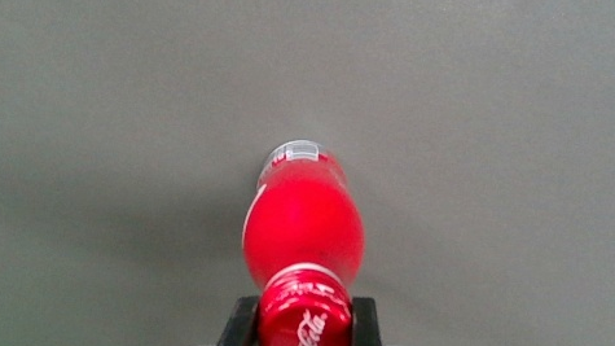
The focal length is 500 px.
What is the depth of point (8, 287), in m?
0.313
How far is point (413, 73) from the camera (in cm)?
30.4
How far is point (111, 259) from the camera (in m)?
0.314
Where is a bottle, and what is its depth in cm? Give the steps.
Position in the image: (303, 240)
Endpoints: (245, 259), (360, 259)
Size in pixels = 360 - 245 = 115 px
Real size ≈ 4.2 cm
Depth = focal length * real size / size in pixels = 500 * 4.2 / 115 = 18.3 cm
